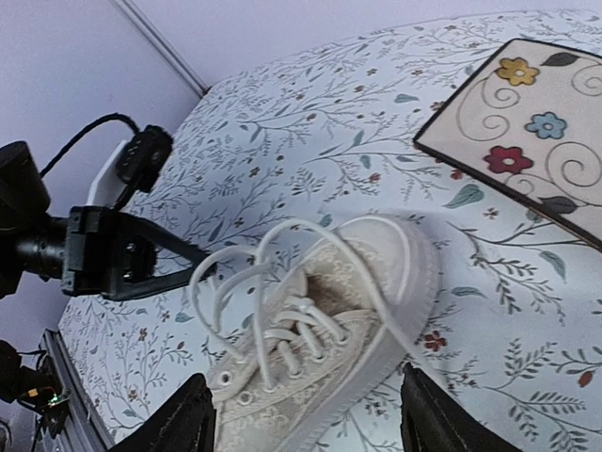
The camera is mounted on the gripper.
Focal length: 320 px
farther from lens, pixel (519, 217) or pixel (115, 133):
Pixel (115, 133).
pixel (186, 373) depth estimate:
27.4 centimeters.
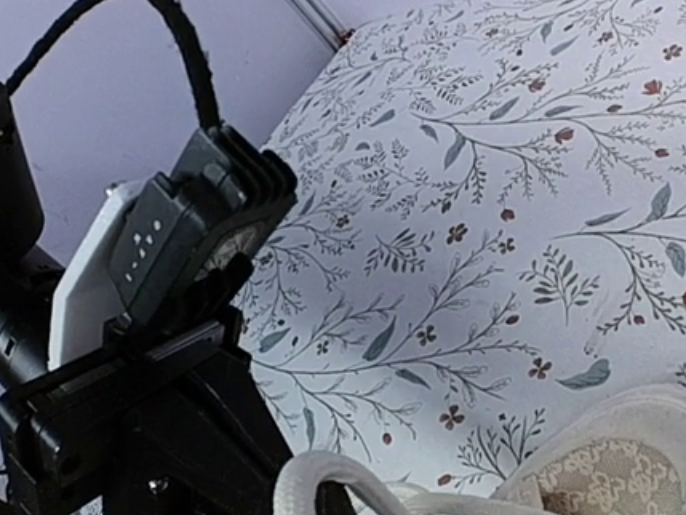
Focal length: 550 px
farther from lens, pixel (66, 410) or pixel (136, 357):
Pixel (136, 357).
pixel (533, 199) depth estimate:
34.5 centimeters.
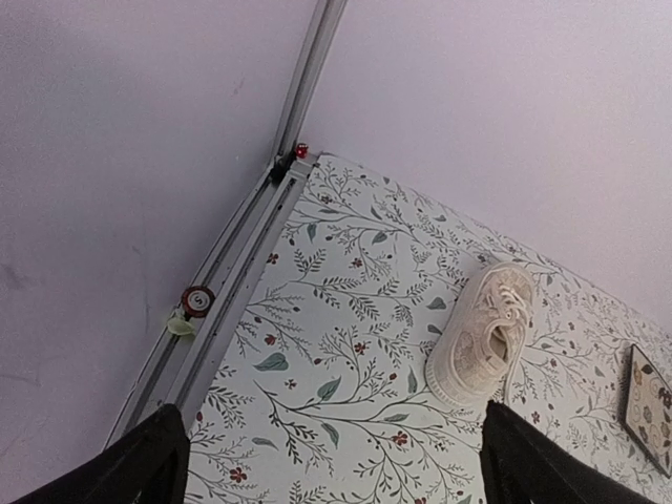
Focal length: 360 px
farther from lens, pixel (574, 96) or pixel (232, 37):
Pixel (574, 96).
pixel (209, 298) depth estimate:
38.7 centimeters.
